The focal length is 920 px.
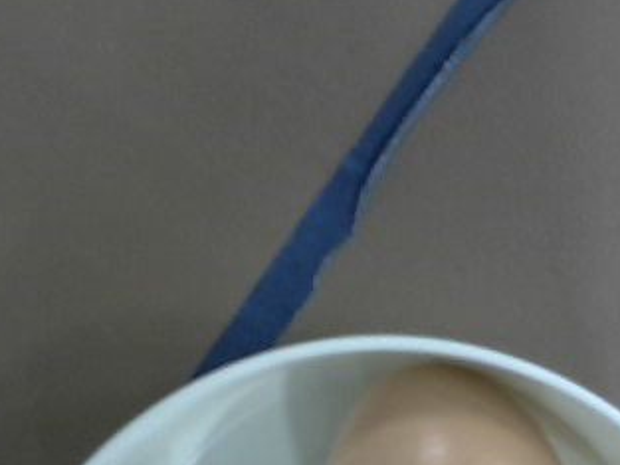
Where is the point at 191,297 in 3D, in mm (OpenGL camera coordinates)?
(-24, -13, -185)

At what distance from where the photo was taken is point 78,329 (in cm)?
18.6

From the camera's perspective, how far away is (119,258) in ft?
0.60

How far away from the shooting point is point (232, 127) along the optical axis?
0.18 m

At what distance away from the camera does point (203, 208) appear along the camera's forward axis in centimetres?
18.3

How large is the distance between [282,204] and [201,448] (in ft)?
0.16

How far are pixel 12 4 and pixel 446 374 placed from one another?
11.0 cm

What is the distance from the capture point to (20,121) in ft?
0.60

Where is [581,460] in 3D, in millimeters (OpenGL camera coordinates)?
(52, -43, -178)

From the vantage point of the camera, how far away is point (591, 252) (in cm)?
18.5

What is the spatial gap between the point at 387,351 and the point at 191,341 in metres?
0.04

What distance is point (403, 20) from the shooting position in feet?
0.59

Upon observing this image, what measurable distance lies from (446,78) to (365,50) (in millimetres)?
17

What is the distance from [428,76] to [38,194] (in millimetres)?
81

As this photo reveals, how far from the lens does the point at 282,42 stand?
0.592 ft

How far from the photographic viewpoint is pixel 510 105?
182 millimetres

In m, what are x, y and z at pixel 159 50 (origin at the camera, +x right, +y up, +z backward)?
(-0.030, 0.036, -0.181)

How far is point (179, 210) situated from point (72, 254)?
0.075 ft
